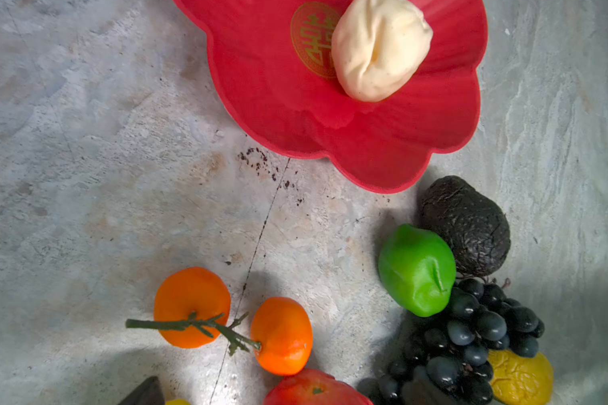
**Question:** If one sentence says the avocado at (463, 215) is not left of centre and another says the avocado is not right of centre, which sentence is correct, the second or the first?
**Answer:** The first.

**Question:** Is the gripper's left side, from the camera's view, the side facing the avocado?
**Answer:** No.

